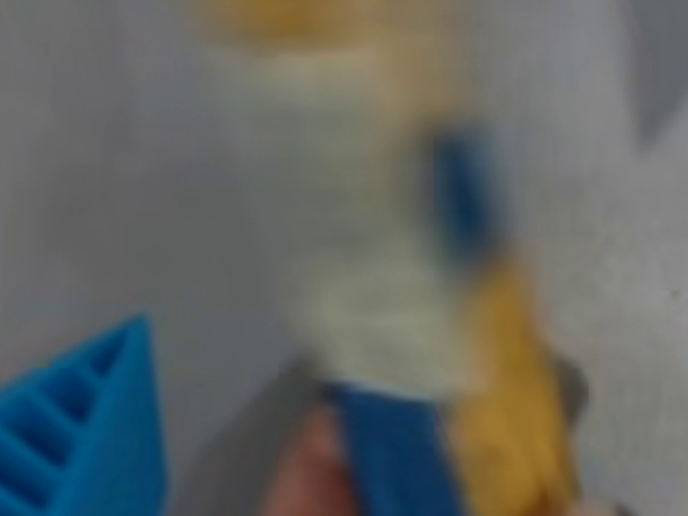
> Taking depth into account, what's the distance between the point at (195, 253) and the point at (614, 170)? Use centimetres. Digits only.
7.1
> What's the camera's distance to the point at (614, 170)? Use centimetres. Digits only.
23.8
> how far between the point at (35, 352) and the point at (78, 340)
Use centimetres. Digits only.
0.8
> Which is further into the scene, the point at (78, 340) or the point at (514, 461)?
point at (78, 340)
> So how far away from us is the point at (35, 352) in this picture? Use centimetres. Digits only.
25.7
